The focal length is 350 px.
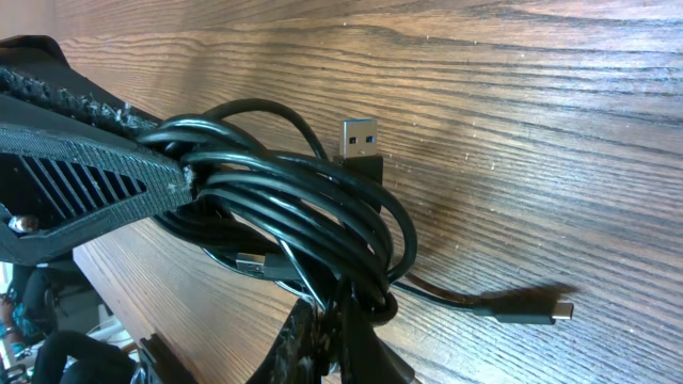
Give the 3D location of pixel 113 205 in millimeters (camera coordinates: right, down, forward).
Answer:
(-76, 5, 116)

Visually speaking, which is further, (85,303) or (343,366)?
(85,303)

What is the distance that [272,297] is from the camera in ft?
0.902

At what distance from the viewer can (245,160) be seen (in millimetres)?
105

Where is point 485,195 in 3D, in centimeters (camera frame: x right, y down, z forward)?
(6.8, 0.2, 16.0)

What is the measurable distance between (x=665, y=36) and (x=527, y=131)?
50 millimetres

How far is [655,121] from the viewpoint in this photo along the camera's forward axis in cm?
11.9

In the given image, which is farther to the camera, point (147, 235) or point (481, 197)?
point (147, 235)

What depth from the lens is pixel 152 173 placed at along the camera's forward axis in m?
0.109

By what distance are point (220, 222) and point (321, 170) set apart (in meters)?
0.049

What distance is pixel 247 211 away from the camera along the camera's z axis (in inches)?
4.44

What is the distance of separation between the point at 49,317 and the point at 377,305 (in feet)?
12.201

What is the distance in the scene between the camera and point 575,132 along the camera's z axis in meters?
0.134

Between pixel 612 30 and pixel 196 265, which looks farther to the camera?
pixel 196 265

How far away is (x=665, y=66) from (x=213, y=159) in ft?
0.504

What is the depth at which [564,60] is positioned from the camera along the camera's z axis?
0.134 m

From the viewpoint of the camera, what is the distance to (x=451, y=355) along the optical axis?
0.179 metres

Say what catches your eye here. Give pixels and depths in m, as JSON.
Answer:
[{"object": "small plug", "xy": [531, 309], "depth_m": 0.149}, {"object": "silver-tipped plug", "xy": [360, 139], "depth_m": 0.115}]
